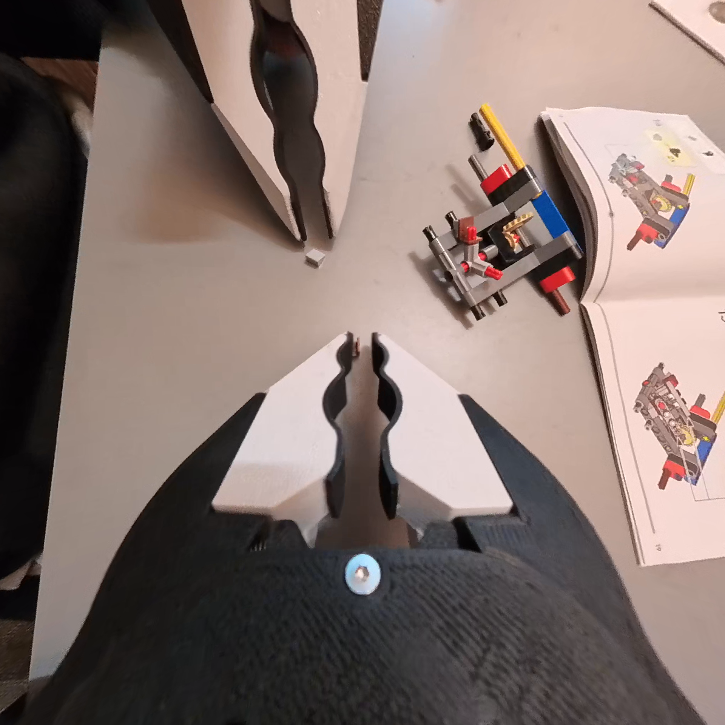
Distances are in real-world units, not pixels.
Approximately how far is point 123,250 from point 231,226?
2.35 inches

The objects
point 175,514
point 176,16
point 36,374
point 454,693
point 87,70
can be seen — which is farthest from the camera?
point 87,70

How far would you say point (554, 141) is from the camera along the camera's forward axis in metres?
0.187

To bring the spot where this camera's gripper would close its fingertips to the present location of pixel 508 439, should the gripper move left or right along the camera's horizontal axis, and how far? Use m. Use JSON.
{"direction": "right", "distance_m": 0.038}

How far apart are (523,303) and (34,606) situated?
0.430m

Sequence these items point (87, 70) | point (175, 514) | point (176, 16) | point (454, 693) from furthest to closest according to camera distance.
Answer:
1. point (87, 70)
2. point (176, 16)
3. point (175, 514)
4. point (454, 693)

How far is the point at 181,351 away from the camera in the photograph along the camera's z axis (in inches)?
6.27

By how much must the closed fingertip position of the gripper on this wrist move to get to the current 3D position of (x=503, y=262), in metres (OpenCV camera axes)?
(0.077, -0.040, 0.013)

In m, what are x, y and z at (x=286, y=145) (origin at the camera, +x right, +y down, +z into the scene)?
(-0.046, -0.132, 0.186)

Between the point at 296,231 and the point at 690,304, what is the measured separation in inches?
8.96

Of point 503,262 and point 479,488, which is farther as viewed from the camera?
point 503,262

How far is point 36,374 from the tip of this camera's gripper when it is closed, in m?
0.176

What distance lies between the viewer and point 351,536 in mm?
146

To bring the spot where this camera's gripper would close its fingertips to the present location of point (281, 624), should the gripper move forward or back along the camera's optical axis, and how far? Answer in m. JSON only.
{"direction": "back", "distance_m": 0.109}

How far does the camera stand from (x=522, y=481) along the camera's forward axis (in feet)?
0.225

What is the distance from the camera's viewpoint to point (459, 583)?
1.91 inches

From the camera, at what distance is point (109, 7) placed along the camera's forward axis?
20.0 centimetres

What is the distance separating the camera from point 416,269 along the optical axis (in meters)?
0.175

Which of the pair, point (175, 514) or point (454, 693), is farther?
point (175, 514)

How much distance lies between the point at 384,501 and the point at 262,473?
81 mm

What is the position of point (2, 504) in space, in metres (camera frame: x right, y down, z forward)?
(-0.177, 0.070, 0.149)

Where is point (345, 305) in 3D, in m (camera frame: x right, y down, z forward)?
(-0.010, -0.032, 0.169)

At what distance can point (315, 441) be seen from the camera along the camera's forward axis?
0.078 metres

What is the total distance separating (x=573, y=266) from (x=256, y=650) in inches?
8.60

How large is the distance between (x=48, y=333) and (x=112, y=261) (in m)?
0.054

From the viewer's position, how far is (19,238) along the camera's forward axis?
6.26 inches
